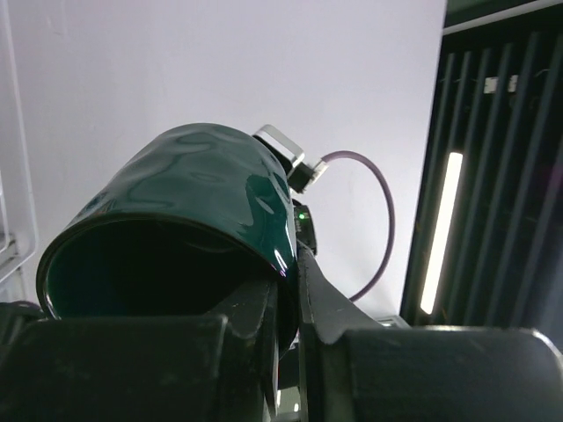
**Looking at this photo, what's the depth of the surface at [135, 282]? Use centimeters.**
15.8 centimeters

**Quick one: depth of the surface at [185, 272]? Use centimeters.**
17.6 centimeters

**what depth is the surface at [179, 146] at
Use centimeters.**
13.8 centimeters

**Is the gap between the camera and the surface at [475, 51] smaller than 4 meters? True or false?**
True

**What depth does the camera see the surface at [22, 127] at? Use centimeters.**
64.6 centimeters

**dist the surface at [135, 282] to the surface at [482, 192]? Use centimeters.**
227.9 centimeters

